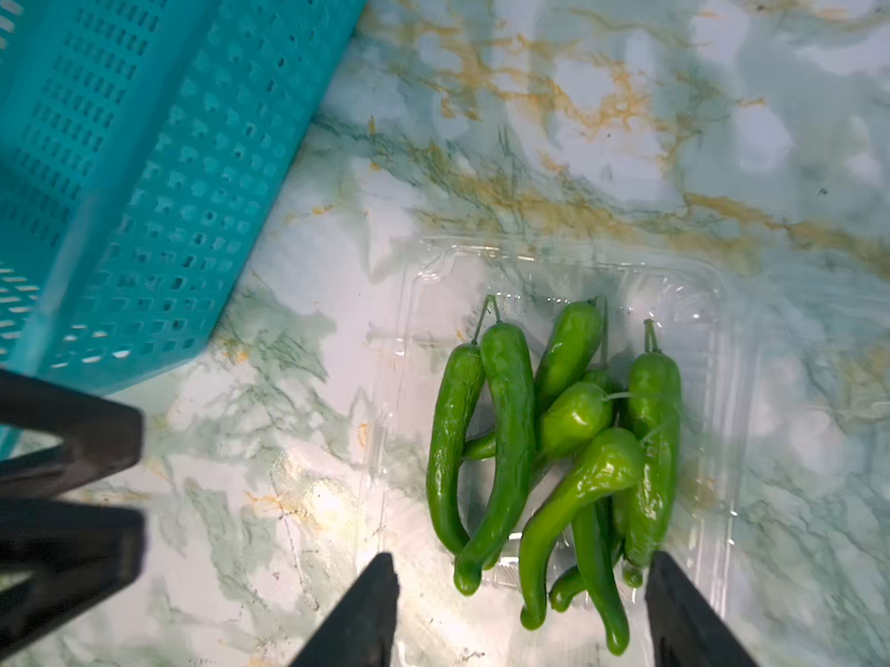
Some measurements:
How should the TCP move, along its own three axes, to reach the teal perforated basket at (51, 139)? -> left 0.296 metres; up 0.059 metres; forward 0.242 metres
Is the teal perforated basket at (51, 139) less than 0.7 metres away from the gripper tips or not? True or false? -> true
